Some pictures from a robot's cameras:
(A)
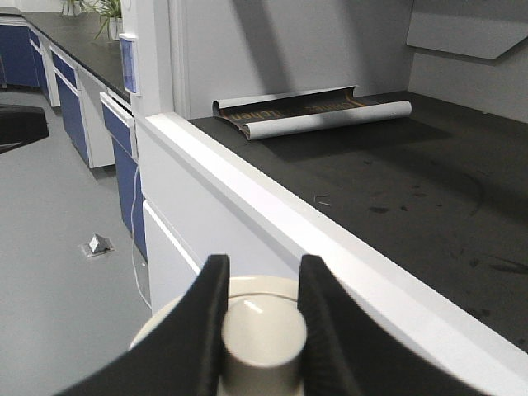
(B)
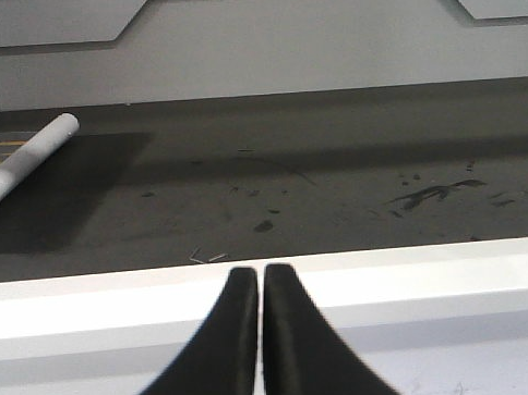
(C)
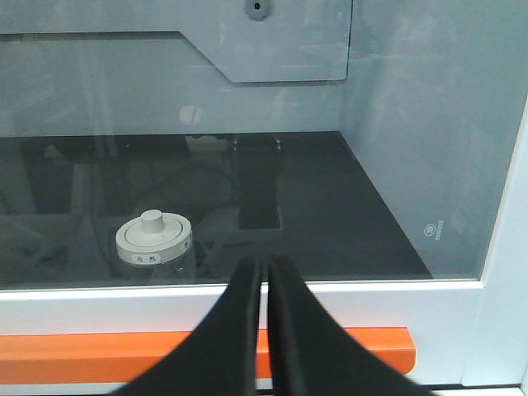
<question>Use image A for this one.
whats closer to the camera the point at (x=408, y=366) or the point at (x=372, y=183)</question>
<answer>point at (x=408, y=366)</answer>
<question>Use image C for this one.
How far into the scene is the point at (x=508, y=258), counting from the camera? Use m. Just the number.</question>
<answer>0.292</answer>
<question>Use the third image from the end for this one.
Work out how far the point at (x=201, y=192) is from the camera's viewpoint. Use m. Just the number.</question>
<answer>0.680</answer>
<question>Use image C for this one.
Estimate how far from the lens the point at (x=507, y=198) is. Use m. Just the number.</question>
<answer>0.275</answer>
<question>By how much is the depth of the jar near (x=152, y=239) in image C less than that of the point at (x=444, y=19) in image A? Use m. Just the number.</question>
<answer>0.632</answer>
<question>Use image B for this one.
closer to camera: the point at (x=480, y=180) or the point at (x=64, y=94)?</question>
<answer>point at (x=480, y=180)</answer>
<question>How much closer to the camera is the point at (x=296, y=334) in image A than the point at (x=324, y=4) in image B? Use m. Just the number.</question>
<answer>0.970</answer>
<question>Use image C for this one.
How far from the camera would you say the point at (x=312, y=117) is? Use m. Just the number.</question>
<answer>0.894</answer>
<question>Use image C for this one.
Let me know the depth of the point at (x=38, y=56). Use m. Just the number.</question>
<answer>0.843</answer>
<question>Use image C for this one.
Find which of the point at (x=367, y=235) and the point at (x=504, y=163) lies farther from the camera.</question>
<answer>point at (x=367, y=235)</answer>
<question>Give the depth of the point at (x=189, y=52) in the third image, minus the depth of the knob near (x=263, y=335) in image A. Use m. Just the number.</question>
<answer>0.773</answer>
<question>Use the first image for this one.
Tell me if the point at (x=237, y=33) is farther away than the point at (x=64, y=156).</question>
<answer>no</answer>
